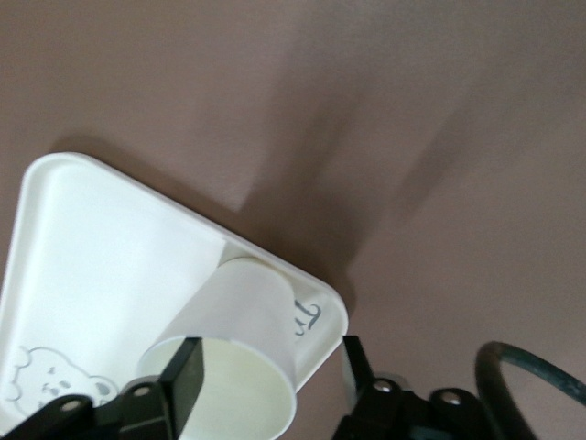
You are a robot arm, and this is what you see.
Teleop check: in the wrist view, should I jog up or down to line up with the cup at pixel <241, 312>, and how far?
Up: 1.5 cm
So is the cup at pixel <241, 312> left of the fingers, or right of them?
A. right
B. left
B
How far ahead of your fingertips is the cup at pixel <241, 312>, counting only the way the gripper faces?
1.1 cm
